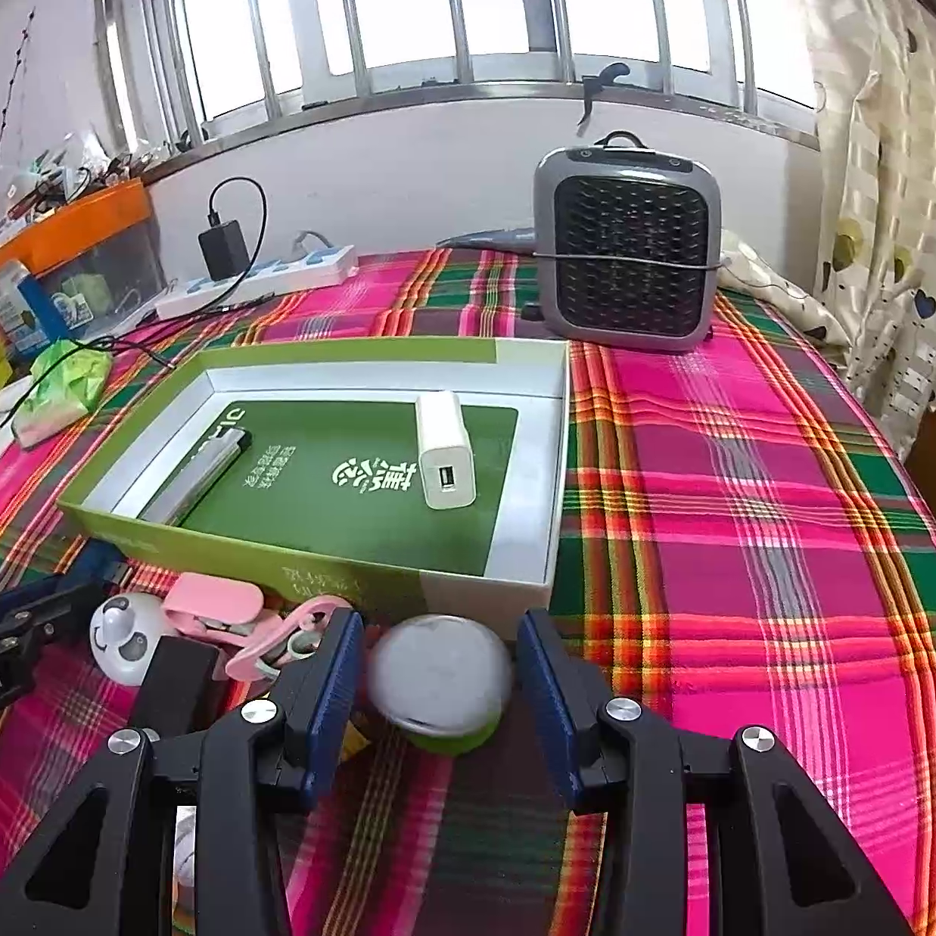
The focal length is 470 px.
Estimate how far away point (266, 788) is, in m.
0.063
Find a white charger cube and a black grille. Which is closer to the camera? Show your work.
White charger cube: pixel (445, 452), depth ≈ 17.5 cm
Black grille: pixel (621, 217), depth ≈ 21.6 cm
Depths: 17.5 < 21.6
Closer: white charger cube
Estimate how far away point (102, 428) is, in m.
0.305
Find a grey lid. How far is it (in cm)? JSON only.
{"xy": [436, 671], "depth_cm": 11.1}
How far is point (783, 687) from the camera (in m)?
0.119
